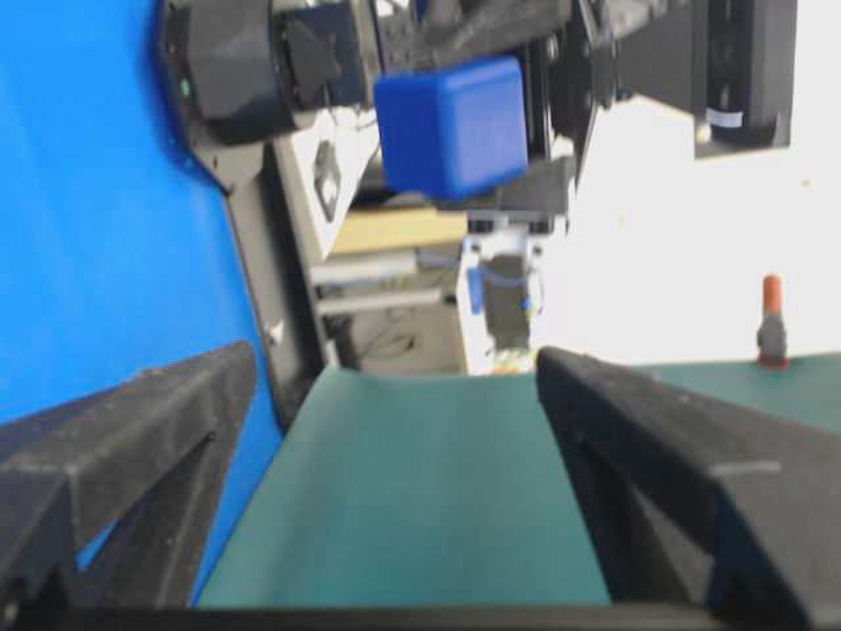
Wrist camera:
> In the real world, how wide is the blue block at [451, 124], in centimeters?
Around 5.1cm across.
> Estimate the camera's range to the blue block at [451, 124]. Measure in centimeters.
About 28.0cm from the camera.
